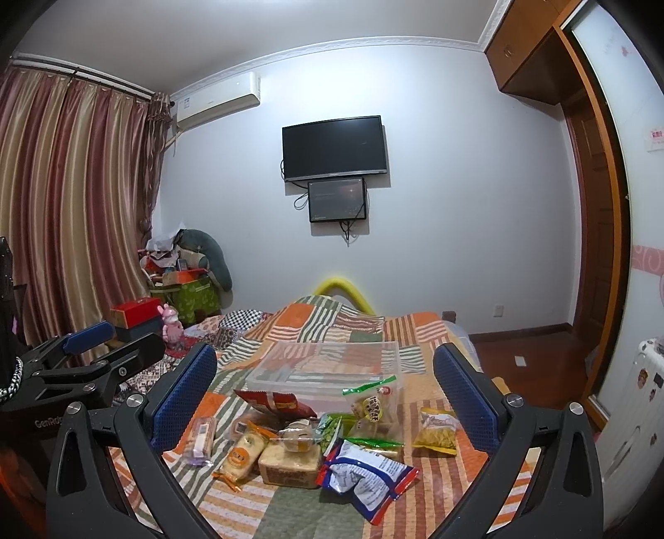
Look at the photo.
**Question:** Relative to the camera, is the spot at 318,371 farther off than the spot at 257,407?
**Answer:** yes

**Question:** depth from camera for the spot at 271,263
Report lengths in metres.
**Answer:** approximately 1.91m

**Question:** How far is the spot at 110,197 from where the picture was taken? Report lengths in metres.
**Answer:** approximately 1.39m

